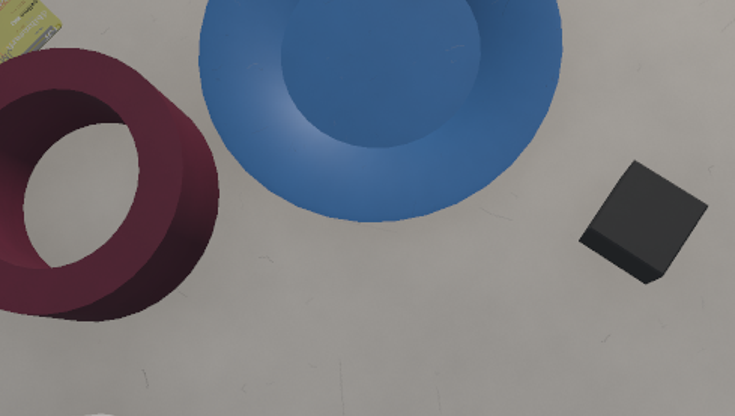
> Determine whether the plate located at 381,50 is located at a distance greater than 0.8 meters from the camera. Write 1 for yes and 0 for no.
0
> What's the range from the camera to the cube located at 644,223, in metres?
0.317 meters
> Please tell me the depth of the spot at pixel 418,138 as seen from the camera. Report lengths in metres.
0.367 meters
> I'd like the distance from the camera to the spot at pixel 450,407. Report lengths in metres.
0.346 meters
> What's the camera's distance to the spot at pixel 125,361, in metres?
0.369 meters
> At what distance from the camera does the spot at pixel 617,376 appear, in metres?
0.340 meters
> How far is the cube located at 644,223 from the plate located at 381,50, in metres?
0.144 meters
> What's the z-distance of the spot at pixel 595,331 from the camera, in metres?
0.344 meters
